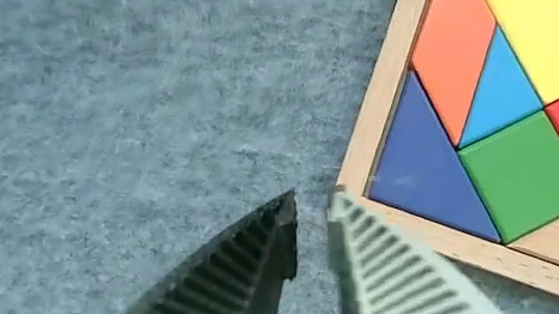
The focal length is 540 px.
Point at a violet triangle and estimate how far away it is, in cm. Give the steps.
Position in the image: (430, 165)
Endpoints: (374, 198), (456, 155)
Span in the image = √((456 − 374)² + (198 − 155)²) = 93 px
Real span ≈ 3.3 cm
Depth = focal length × real span / span in the image = 540 × 3.3 / 93 = 19.2 cm
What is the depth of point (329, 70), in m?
0.20
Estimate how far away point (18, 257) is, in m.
0.19
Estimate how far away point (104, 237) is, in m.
0.19
